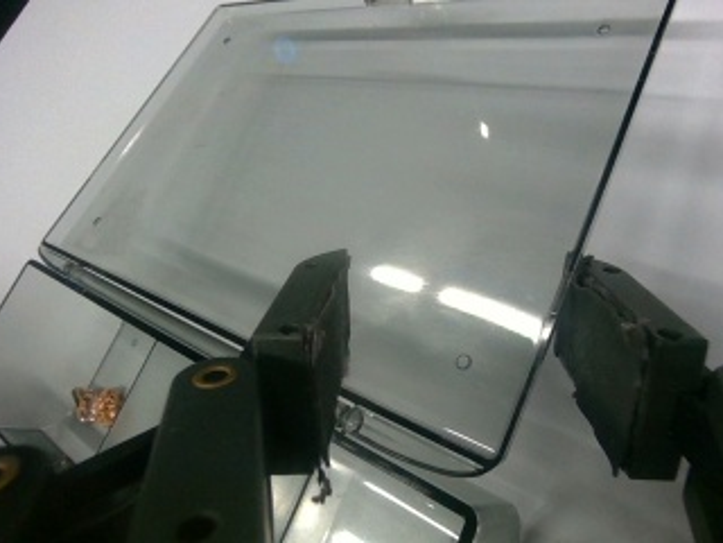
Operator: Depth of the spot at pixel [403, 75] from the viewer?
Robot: About 0.191 metres.
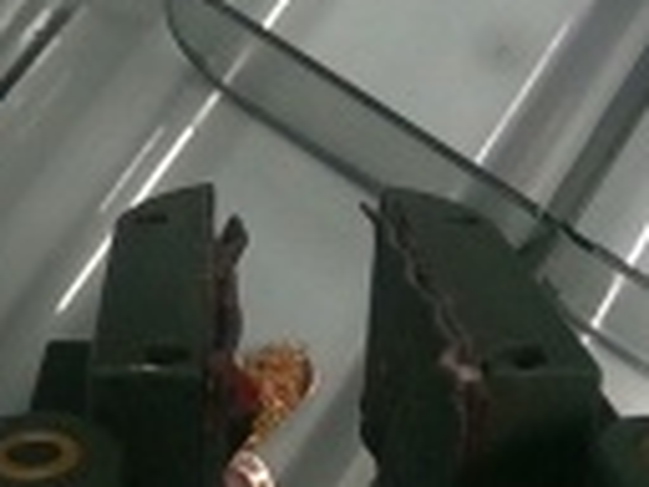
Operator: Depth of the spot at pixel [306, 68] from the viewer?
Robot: About 0.142 metres.
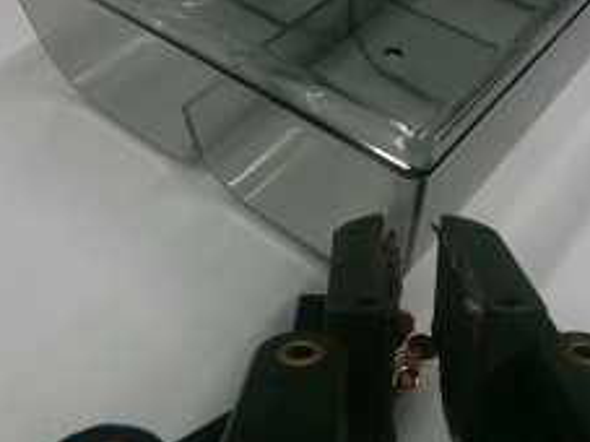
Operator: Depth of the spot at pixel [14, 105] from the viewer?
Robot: About 0.175 metres.
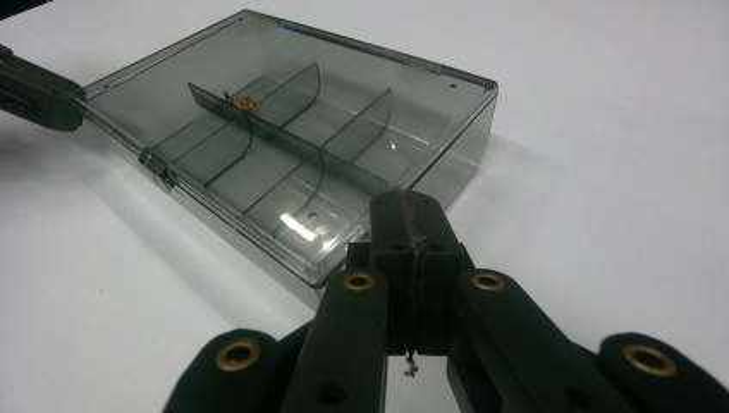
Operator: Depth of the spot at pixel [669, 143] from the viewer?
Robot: About 0.205 metres.
